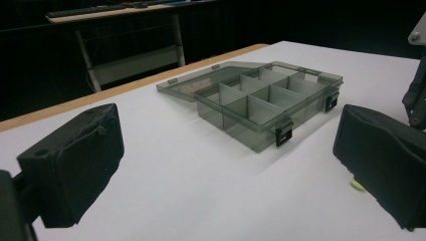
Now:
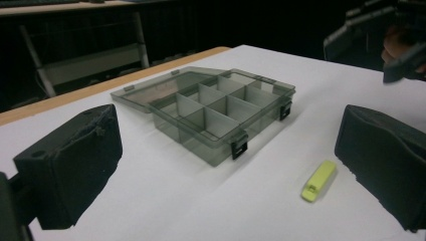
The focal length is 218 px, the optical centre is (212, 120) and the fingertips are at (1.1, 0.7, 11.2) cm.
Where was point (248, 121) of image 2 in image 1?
[293, 108]
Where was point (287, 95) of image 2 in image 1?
[334, 86]
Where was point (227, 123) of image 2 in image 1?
[271, 109]
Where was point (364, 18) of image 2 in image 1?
out of view
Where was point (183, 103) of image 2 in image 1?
[226, 93]
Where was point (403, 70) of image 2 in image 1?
out of view
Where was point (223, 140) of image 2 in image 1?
[268, 124]
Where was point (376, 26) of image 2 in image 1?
out of view
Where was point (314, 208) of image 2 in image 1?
[365, 197]
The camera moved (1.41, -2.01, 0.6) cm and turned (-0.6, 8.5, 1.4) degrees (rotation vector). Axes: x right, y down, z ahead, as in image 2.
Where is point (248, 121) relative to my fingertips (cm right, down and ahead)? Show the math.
Match in image 1: (293, 108)
Lens distortion: small
Corrected for the turn = (293, 108) rotated by (0.6, -8.5, -1.4) degrees = (258, 105)
Shift in y = 105 − 121 = -16 px
Pixels from centre = 105 − 120 = -15 px
Depth = (focal length × move down − pixels from centre × move ahead) / shift = (218 × (-2.01) − (-15) × 0.6) / (-16) = (-438.18 − (-9)) / (-16) = -429.18 / (-16) = 26.8 cm
Right of the camera = (x − centre x) × depth / focal length = (248 − 212) × 26.8 / 218 = 4.4 cm
Down from the camera = (y − centre y) × depth / focal length = (121 − 120) × 26.8 / 218 = 0.1 cm
From the fingertips = (right, down, depth) − fingertips = (4.4, 0.1, 26.8) − (1.1, 0.7, 11.2) = (3.3, -0.6, 15.6) cm
Would closing now pinch that exact spot? no
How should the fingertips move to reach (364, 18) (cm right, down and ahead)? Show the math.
Match in image 1: out of view, so can't triangulate
Depth ≈ 25.0 cm
Right of the camera ≈ 17.6 cm
Down from the camera ≈ -11.8 cm
From the fingertips = (right, down, depth) − fingertips = (17.6, -11.8, 25.0) − (1.1, 0.7, 11.2) = (16.5, -12.5, 13.8) cm
Would closing now pinch that exact spot? no
